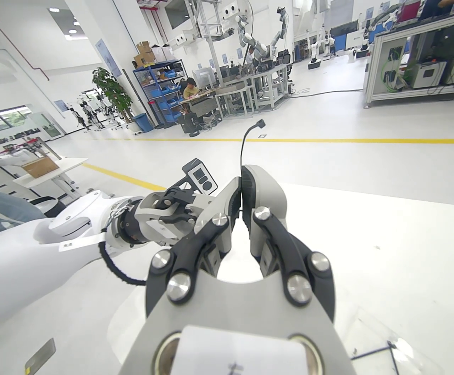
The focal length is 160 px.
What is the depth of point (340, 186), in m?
1.419
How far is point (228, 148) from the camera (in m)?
2.657
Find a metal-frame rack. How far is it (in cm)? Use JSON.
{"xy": [411, 53], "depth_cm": 220.8}
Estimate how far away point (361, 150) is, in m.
1.756
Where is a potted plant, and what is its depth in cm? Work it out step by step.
Location: (108, 85)
Edge pixels: (108, 99), (123, 87)
Size in the image = sqrt((123 - 108)^2 + (99 - 87)^2) = 19 px
Actual size ≈ 54.3 cm
Depth = focal length * actual size / size in the image = 160 * 54.3 / 19 = 457.3 cm
